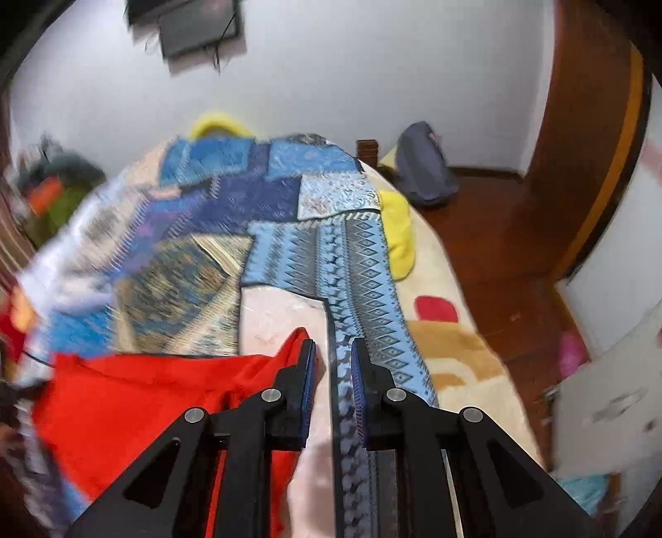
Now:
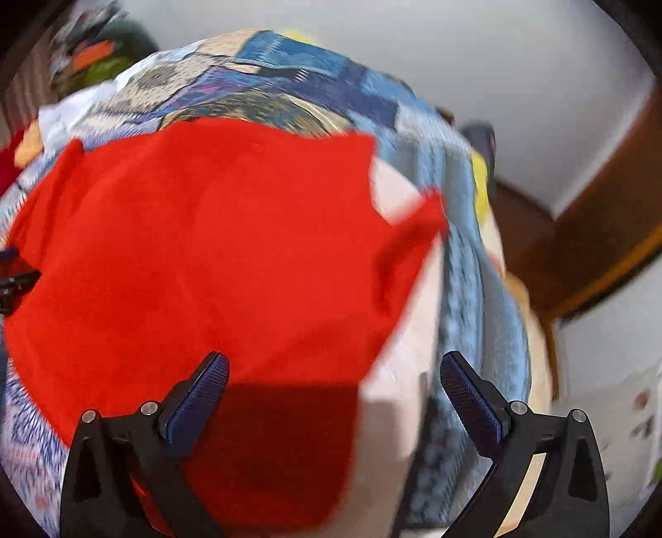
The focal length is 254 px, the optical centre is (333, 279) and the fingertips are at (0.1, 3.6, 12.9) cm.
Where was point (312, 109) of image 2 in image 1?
[213, 246]
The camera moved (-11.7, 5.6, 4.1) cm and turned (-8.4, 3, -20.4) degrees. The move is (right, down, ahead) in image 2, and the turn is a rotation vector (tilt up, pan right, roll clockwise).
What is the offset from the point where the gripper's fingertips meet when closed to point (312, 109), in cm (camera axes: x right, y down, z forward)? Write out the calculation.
Same point in image 1: (213, 246)
Lens distortion: too large to triangulate
Depth ≈ 24.6 cm
Right of the camera ≈ -2.4 cm
Down from the camera ≈ -19.8 cm
Offset = (right, down, depth) - fingertips = (-2.4, -19.8, 24.6) - (0.1, 3.6, 12.9) = (-2.5, -23.4, 11.7) cm
Is that point where the fingertips would close? no
